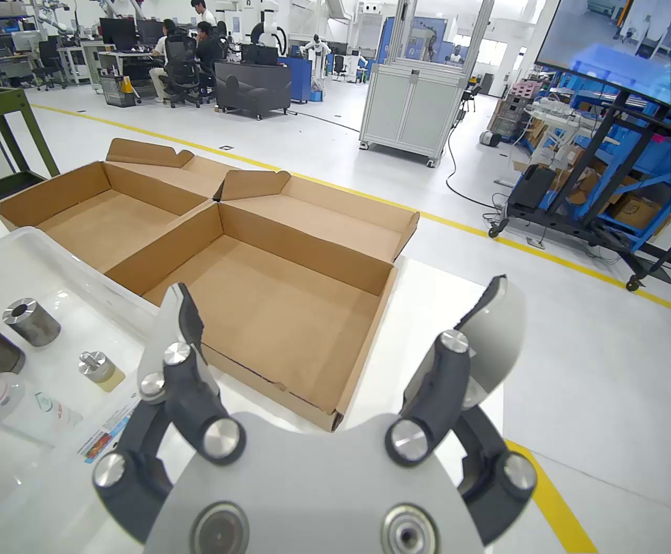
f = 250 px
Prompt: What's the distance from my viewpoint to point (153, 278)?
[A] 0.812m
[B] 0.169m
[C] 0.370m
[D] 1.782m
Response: [C]

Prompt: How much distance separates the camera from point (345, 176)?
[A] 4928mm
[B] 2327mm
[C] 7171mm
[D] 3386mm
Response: [B]

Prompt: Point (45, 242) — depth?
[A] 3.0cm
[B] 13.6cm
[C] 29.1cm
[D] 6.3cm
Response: [C]

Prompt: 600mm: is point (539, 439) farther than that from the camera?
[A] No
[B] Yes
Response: [B]

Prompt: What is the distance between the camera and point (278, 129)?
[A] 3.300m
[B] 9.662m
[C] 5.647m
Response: [A]

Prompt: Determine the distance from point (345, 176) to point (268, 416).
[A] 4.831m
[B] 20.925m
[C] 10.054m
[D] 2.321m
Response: [D]

